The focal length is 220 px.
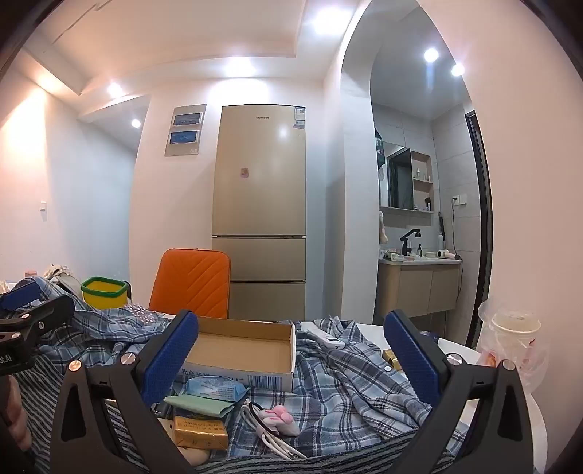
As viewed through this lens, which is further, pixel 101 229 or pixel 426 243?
pixel 101 229

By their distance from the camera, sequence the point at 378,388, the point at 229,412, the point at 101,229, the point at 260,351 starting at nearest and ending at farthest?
the point at 229,412
the point at 378,388
the point at 260,351
the point at 101,229

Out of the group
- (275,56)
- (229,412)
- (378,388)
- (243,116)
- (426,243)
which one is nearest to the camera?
(229,412)

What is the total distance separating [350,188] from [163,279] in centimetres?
115.3

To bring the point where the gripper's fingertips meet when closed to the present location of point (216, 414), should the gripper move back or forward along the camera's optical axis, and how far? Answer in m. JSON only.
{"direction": "forward", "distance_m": 0.044}

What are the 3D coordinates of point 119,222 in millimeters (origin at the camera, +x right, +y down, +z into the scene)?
(-2681, -368, 2717)

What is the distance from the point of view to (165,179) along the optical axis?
161.0 centimetres

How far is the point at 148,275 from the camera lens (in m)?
1.62

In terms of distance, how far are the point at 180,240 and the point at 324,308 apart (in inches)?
50.12

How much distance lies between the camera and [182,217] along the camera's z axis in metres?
1.64

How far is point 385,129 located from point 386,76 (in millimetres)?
553

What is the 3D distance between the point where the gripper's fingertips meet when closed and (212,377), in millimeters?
220

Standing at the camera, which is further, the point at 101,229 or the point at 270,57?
the point at 101,229

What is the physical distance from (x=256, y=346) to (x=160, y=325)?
258 millimetres

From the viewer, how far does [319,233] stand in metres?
1.78

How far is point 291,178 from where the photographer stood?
48.03 inches

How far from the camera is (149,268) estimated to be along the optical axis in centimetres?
162.4

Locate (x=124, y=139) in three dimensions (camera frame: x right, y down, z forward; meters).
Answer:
(-2.547, -1.627, 2.410)

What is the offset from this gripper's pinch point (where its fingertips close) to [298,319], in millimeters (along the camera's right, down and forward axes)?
(40, 392, 1120)

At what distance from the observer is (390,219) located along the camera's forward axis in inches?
72.03

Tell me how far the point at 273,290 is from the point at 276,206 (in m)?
0.47

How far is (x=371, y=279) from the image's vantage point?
4.487ft

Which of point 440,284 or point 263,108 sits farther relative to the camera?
point 440,284

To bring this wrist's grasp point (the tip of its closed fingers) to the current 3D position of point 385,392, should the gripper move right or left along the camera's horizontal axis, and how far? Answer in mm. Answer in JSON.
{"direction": "right", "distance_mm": 132}

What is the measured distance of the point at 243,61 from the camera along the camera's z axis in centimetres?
142.7

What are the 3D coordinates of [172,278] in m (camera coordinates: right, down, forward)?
(-0.467, 0.128, 0.785)

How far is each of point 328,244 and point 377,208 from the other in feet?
1.58
